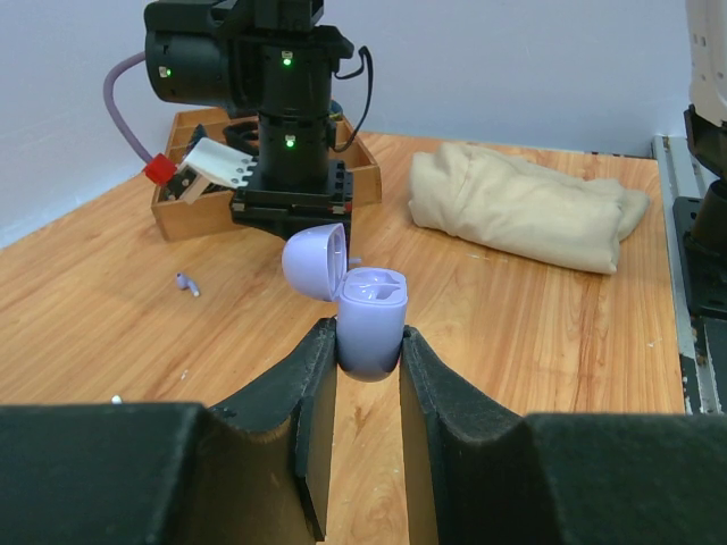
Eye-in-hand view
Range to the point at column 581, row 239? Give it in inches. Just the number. 16.4
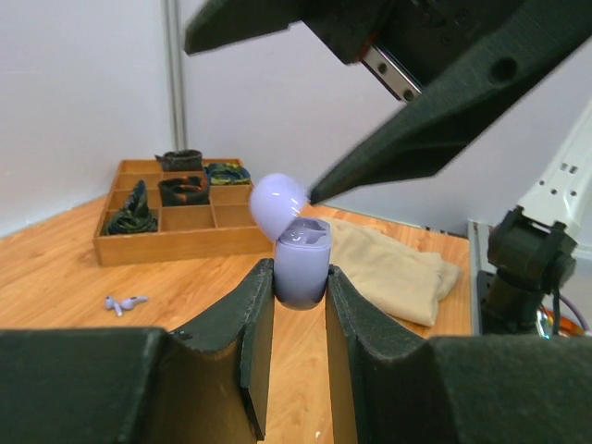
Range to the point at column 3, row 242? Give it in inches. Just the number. 21.9
